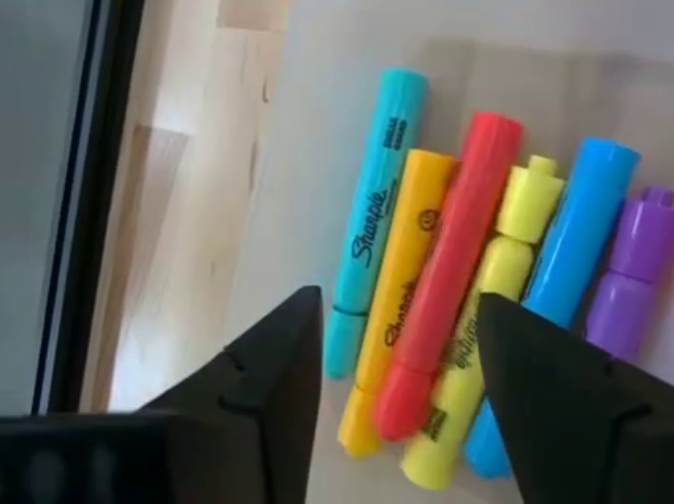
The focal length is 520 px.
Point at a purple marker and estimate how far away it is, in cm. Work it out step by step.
Pixel: (651, 225)
Opposite edges: (611, 263), (660, 279)
Size in the image = sqrt((660 - 611)^2 + (279 - 263)^2) = 52 px
True size: about 1.5 cm
Distance from the camera = focal length * true size / size in the image = 520 * 1.5 / 52 = 15.0 cm
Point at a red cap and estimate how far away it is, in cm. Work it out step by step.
Pixel: (492, 145)
Opposite edges: (389, 440), (502, 117)
Size in the image = sqrt((502 - 389)^2 + (440 - 117)^2) = 342 px
True size: about 12.4 cm
Distance from the camera = focal length * true size / size in the image = 520 * 12.4 / 342 = 18.9 cm
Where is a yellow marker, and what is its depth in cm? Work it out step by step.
Pixel: (428, 171)
Opposite edges: (352, 455), (434, 153)
Size in the image = sqrt((434 - 352)^2 + (455 - 153)^2) = 313 px
True size: about 11.9 cm
Distance from the camera = focal length * true size / size in the image = 520 * 11.9 / 313 = 19.8 cm
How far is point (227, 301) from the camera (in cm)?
25.1
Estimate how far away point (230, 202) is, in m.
0.251
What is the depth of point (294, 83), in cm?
23.6
